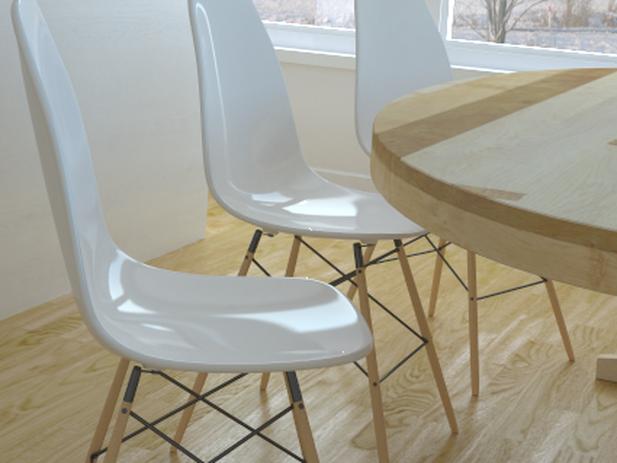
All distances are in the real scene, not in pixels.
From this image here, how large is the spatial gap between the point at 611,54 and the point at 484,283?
4.16ft

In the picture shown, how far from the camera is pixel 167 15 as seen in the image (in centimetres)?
376

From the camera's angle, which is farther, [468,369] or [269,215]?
[468,369]

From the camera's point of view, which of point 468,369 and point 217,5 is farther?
point 468,369

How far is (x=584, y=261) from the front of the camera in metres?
1.34

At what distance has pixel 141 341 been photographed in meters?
1.71

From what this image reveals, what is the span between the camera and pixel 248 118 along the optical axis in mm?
2624

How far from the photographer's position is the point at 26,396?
2.76 m

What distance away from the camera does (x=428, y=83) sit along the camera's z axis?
3.33 meters

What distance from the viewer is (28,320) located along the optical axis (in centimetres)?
326

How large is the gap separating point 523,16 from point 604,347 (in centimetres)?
180

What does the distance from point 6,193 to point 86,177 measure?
1.34 meters

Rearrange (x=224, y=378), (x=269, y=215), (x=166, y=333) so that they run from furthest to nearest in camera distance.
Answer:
(x=224, y=378), (x=269, y=215), (x=166, y=333)

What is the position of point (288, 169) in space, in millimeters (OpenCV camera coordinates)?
(-43, -132, 2719)

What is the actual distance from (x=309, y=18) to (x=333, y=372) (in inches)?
94.7

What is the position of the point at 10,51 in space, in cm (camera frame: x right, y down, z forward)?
(-72, -43, 308)

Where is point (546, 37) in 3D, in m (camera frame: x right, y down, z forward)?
(0.89, -0.73, 4.78)

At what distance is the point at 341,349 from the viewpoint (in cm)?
169

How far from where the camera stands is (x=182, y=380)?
292 cm

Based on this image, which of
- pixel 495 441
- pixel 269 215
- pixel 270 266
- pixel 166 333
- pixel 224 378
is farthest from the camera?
pixel 270 266

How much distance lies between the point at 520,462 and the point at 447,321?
92 centimetres

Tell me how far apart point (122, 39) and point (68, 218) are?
2077 millimetres

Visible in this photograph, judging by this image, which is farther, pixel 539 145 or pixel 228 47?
pixel 228 47
